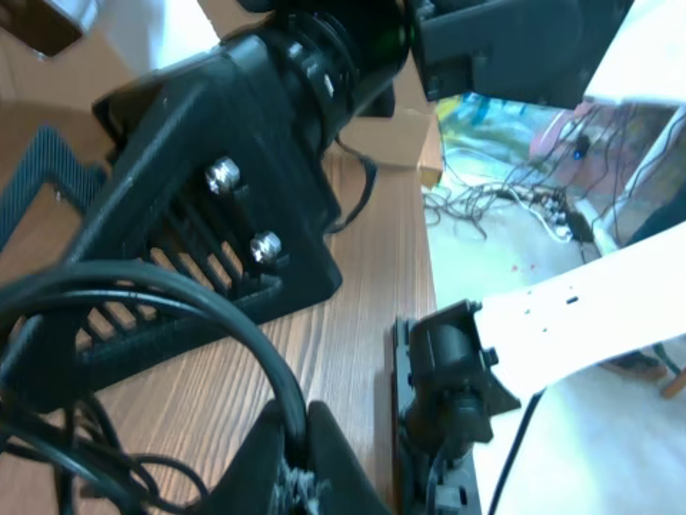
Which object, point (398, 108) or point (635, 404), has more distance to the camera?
point (635, 404)
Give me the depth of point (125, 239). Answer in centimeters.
10 cm
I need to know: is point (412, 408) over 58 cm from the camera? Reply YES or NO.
NO
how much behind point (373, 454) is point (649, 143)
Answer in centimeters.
181 cm
